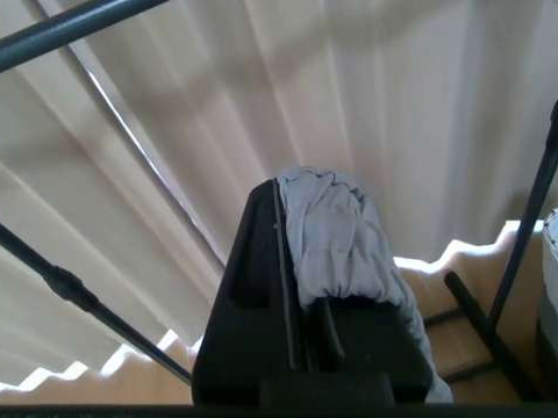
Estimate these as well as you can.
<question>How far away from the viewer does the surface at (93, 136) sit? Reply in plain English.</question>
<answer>It's about 664mm away.</answer>
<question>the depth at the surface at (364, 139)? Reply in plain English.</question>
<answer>About 807mm from the camera.</answer>
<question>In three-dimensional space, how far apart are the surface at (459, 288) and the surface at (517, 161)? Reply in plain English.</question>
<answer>That's roughly 416mm.</answer>
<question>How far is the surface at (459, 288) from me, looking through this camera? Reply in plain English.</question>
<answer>It's roughly 1166mm from the lens.</answer>
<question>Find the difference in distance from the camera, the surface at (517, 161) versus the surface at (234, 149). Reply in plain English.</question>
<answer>Around 199mm deeper.</answer>
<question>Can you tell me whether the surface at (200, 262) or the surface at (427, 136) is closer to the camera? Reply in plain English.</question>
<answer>The surface at (427, 136) is nearer the lens.</answer>
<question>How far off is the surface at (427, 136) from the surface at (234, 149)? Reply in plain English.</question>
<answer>Roughly 416mm.</answer>
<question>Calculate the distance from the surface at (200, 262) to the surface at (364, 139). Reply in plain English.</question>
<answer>About 505mm.</answer>
